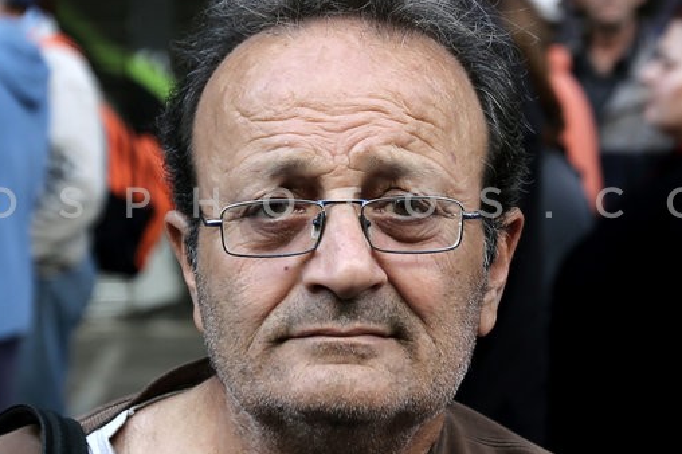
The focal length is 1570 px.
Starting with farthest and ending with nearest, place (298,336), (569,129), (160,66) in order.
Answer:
(160,66) → (569,129) → (298,336)

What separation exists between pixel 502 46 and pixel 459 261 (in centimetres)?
38

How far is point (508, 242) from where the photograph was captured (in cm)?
208

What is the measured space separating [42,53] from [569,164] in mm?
1612

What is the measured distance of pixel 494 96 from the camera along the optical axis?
1.99 metres

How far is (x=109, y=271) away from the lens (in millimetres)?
4733

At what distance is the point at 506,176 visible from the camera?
2026 millimetres

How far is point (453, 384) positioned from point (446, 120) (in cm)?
31

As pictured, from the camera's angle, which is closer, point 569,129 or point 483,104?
point 483,104

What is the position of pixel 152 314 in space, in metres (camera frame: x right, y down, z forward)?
(-1.18, 0.55, 9.83)

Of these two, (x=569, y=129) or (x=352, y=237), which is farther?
(x=569, y=129)

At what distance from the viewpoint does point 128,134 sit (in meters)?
5.19

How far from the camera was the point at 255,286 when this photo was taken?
179cm

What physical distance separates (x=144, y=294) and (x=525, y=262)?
691 cm

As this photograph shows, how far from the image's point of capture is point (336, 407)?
1721mm

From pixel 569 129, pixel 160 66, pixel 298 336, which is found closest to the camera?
pixel 298 336

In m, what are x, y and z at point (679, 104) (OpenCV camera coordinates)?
(0.76, -0.28, 3.52)

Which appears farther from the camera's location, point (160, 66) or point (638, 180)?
point (160, 66)

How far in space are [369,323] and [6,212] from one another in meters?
2.74

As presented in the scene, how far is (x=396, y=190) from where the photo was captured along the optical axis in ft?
5.99

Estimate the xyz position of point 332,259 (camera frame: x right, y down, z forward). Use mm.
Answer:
(-10, 36, 1739)

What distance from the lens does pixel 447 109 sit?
6.18 feet

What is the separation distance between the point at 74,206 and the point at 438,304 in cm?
292
